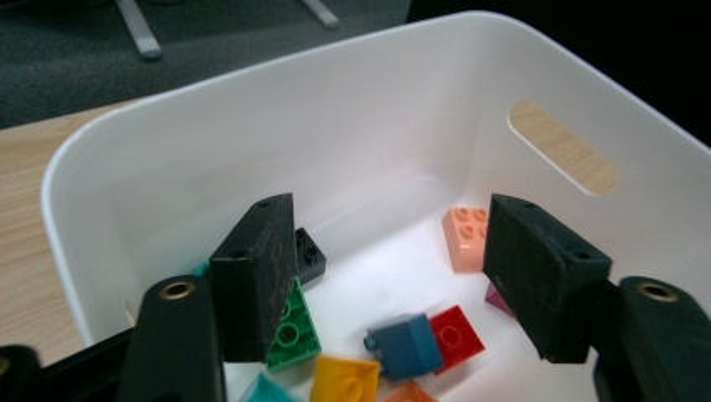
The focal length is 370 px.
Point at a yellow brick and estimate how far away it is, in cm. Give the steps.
Position in the image: (344, 381)
Edges: (314, 378), (379, 378)
Span in the image = 379 - 314 = 65 px
True span ≈ 3.6 cm
Distance = focal length * true span / span in the image = 370 * 3.6 / 65 = 20.5 cm
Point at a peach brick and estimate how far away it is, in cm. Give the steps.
Position in the image: (465, 237)
Edges: (465, 206), (465, 272)
Span in the image = 272 - 206 = 66 px
True span ≈ 5.1 cm
Distance = focal length * true span / span in the image = 370 * 5.1 / 66 = 28.6 cm
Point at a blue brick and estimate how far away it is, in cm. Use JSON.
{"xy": [406, 344], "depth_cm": 20.7}
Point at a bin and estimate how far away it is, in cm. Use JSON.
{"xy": [403, 126], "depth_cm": 26.7}
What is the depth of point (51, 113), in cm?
109.3
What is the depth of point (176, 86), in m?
1.25
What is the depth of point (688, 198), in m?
0.19
